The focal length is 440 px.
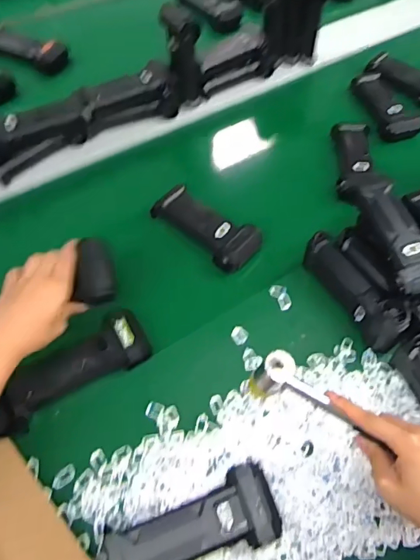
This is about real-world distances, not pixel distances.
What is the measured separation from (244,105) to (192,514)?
726mm

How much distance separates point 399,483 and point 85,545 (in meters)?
0.30

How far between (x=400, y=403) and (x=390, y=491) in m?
0.14

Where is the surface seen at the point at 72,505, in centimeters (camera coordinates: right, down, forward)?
(-13.3, 22.1, 44.6)

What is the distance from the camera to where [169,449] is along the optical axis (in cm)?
46.8

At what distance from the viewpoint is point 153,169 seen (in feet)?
2.78

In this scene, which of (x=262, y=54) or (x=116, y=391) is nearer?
(x=116, y=391)

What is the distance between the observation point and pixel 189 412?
0.49 m

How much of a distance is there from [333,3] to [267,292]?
2.902ft

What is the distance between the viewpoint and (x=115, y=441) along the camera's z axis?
477 mm

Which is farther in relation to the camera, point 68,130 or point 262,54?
point 262,54

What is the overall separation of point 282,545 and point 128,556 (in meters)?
0.14

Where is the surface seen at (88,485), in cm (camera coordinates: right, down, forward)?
(-12.1, 20.6, 45.6)

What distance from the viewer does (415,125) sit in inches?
28.28

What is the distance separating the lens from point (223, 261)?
578 millimetres

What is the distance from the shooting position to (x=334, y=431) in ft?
1.53

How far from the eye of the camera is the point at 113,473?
1.511 ft

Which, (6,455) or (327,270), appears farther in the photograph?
(327,270)

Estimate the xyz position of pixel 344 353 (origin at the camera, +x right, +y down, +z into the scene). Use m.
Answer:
(0.164, 0.089, 0.516)

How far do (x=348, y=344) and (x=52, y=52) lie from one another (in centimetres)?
75.2

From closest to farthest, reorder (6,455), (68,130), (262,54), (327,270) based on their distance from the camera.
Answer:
(6,455) < (327,270) < (68,130) < (262,54)

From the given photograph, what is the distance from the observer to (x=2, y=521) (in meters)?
0.41

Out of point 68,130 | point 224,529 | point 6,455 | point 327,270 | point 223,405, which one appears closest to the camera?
point 224,529
